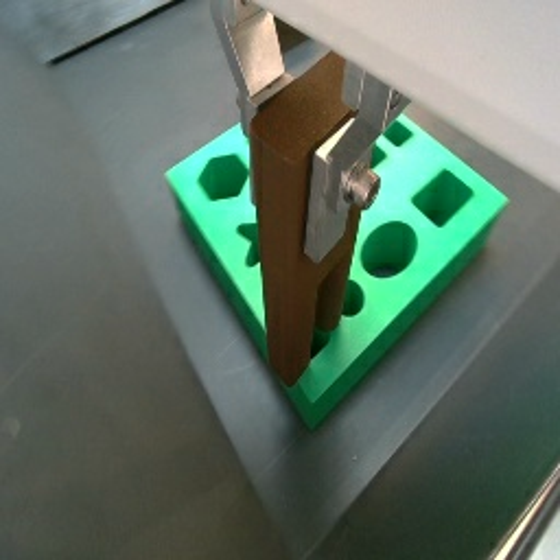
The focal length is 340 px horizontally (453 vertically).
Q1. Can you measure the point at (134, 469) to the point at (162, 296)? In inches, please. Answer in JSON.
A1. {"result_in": 6.3}

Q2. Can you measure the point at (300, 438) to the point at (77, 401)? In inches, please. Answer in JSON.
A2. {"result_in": 6.4}

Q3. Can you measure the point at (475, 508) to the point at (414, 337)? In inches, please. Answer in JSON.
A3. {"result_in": 4.2}

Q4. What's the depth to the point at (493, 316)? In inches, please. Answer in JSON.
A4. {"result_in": 12.3}

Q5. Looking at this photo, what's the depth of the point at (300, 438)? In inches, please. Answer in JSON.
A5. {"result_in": 10.8}

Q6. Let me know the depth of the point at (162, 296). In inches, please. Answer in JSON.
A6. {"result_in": 13.5}

